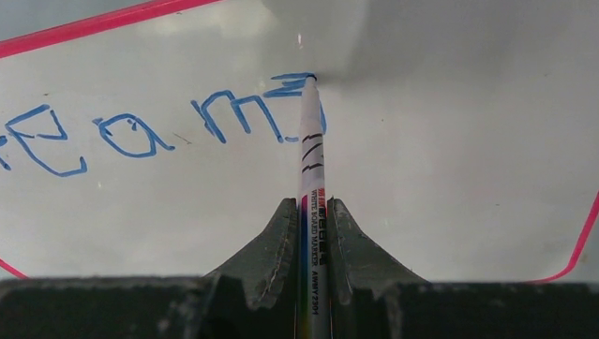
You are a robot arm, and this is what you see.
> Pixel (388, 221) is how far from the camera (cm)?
26.7 cm
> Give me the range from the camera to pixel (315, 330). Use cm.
10.0 cm
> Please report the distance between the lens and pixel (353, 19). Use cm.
16.4 cm
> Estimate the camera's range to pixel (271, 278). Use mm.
77 mm
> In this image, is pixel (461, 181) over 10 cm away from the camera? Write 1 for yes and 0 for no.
1
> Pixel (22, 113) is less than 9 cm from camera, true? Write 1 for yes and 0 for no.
0
